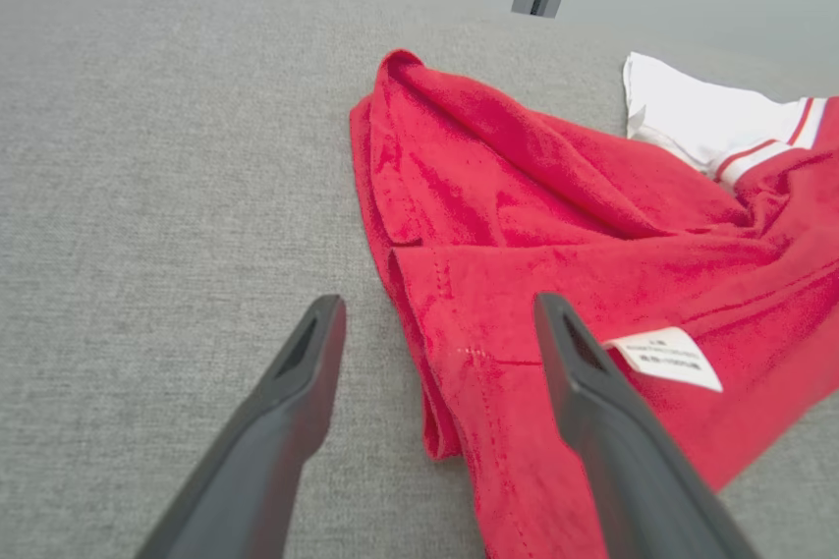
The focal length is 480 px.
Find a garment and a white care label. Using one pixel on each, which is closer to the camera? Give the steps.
Garment: at (729, 230), depth ≈ 19.0 cm
White care label: at (663, 356), depth ≈ 13.0 cm
Compare the depths: 13.0 < 19.0
Answer: white care label
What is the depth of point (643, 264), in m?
0.168
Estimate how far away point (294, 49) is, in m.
0.262
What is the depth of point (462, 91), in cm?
22.0
